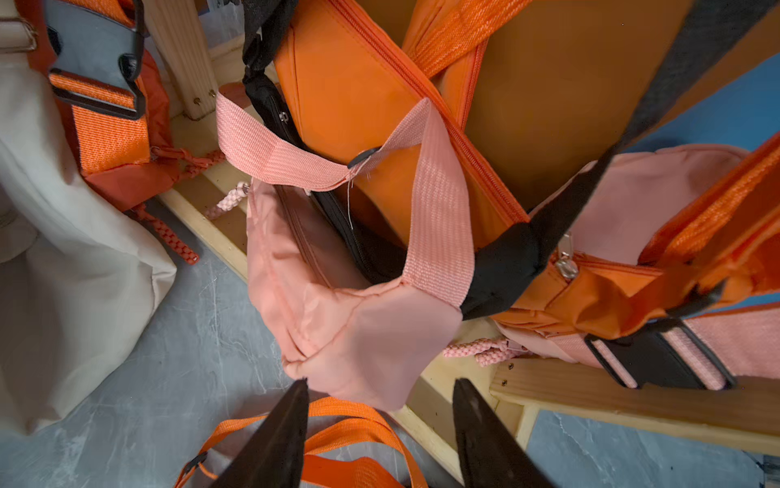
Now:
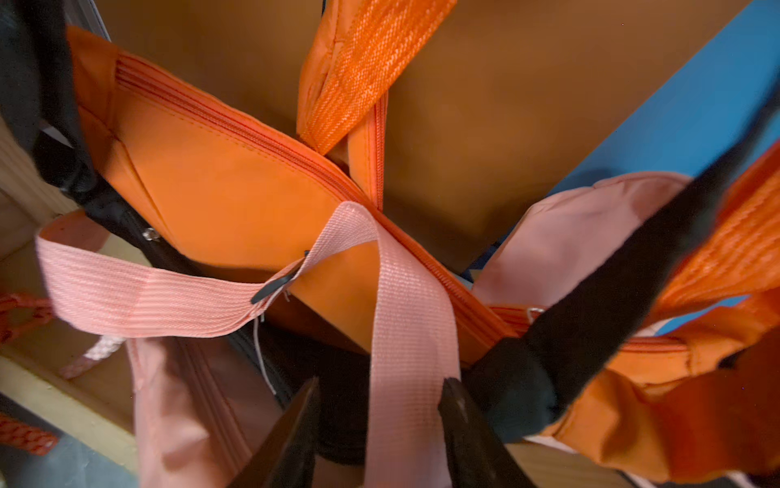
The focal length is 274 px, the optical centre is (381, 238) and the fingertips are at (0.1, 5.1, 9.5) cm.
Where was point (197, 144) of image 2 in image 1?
[341, 45]
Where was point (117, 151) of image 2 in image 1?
[288, 38]
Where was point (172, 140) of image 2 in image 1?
[326, 37]
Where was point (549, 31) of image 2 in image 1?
out of view
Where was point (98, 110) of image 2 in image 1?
[299, 4]
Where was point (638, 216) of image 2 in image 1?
[691, 185]
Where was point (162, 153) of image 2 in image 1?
[316, 47]
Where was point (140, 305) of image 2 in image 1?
[271, 161]
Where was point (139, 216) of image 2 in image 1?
[282, 99]
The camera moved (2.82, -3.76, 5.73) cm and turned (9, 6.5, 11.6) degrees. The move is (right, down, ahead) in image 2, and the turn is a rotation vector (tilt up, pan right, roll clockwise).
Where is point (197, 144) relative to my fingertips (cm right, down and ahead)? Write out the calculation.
In image 1: (341, 45)
Lens distortion: small
Without the rotation = (341, 45) rotated by (-9, -6.5, -11.6) degrees = (282, 113)
Shift in x = 282 - 197 = 85 px
Pixels from centre = 282 - 381 = -99 px
Depth = (focal length · move right - pixels from centre · move ahead) / shift = (274 · 2.82 - (-99) · 5.73) / 85 = (772.68 - (-567.27)) / 85 = 1339.95 / 85 = 15.8 cm
Right of the camera ≈ -10.6 cm
Down from the camera ≈ -5.1 cm
From the fingertips = (right, down, depth) - fingertips = (-10.6, -5.1, 15.8) - (0.1, 5.1, 9.5) = (-10.7, -10.2, 6.3) cm
Would the fingertips close on that exact spot? no
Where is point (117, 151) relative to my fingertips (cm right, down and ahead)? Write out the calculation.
In image 1: (288, 38)
Lens distortion: small
Without the rotation = (288, 38) rotated by (-9, -6.5, -11.6) degrees = (229, 113)
Shift in x = 229 - 117 = 112 px
Pixels from centre = 229 - 381 = -152 px
Depth = (focal length · move right - pixels from centre · move ahead) / shift = (274 · 2.82 - (-152) · 5.73) / 112 = (772.68 - (-870.96)) / 112 = 1643.64 / 112 = 14.7 cm
Right of the camera ≈ -14.2 cm
Down from the camera ≈ -4.3 cm
From the fingertips = (right, down, depth) - fingertips = (-14.2, -4.3, 14.7) - (0.1, 5.1, 9.5) = (-14.3, -9.4, 5.2) cm
Would the fingertips close on that exact spot? no
